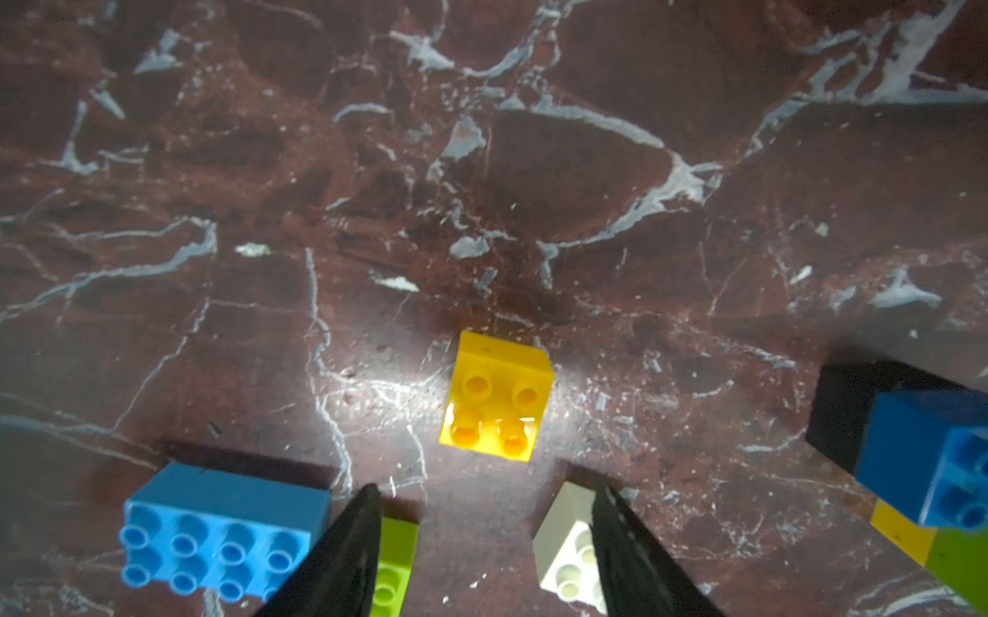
With y measured upward from the image's bottom edge, is the y of the lime green brick at <399, 534> greater than the y of the orange-yellow brick at <502, 374>?

no

When the lime green brick at <399, 534> is spotted before the small blue brick at <224, 532> during a straight side-to-side glance across the photo, toward which side, left or right, is the glance moving?

left

Between the small blue brick at <224, 532> and the lime green brick at <399, 534>, which has the smaller pixel column number, counting from the image's left edge: the lime green brick at <399, 534> or the small blue brick at <224, 532>?

the small blue brick

Viewed upside down, would the small blue brick at <224, 532> look lower in the photo than the orange-yellow brick at <502, 374>?

no

